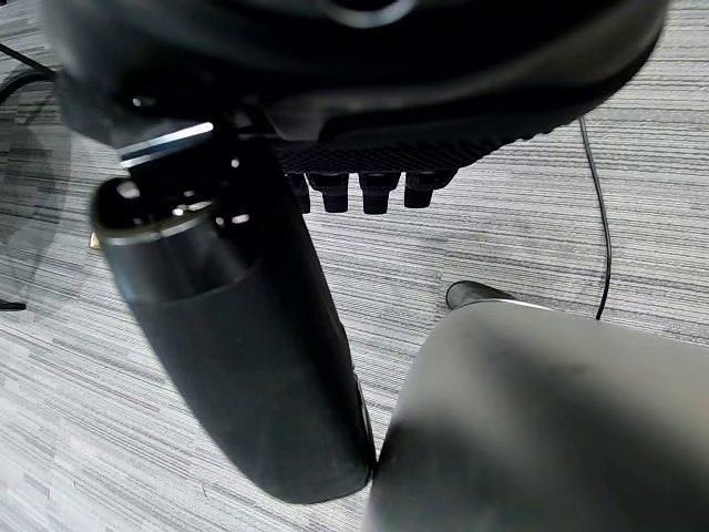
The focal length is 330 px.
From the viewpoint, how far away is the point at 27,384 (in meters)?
0.983

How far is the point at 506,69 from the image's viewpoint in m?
0.054

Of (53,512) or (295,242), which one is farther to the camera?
(53,512)

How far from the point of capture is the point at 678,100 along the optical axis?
0.509 m

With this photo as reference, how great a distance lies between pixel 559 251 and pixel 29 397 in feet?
4.652

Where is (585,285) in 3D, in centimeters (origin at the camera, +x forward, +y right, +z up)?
(54.5, 37.6, -1.3)

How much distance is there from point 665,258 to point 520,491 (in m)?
0.609

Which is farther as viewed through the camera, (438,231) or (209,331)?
(438,231)

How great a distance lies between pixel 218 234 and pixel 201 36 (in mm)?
29

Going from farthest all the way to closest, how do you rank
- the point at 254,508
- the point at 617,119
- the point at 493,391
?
1. the point at 254,508
2. the point at 617,119
3. the point at 493,391

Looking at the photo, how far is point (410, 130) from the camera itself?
0.064 m

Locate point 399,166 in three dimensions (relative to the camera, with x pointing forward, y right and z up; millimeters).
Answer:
(83, 11, 27)

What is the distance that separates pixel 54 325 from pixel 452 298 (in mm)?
1102

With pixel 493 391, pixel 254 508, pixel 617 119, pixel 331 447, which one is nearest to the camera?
pixel 331 447

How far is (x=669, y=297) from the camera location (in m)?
0.509

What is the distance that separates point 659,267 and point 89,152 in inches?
53.28

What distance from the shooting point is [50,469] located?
92.5 cm

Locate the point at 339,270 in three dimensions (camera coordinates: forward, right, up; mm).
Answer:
(674, -29, 13)

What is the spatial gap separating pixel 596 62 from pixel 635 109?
2.200 ft

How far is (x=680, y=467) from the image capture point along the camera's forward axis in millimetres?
85

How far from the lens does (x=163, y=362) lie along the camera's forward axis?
0.070 metres

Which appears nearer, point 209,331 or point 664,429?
point 209,331

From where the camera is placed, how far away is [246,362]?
71 mm
